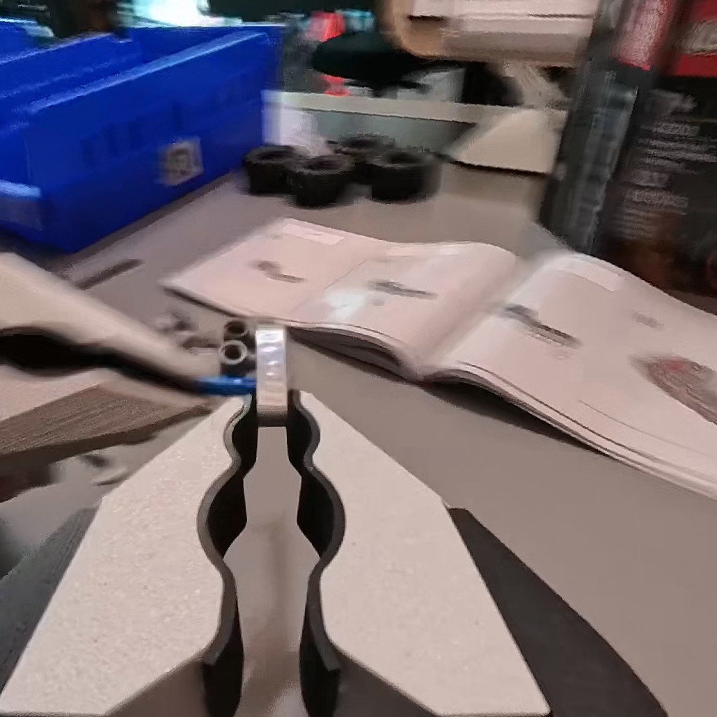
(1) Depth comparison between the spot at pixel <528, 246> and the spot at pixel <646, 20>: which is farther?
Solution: It would be the spot at pixel <528, 246>.
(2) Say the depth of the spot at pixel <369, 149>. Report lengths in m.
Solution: It's about 0.517 m away.
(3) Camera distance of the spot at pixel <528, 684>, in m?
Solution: Roughly 0.065 m.
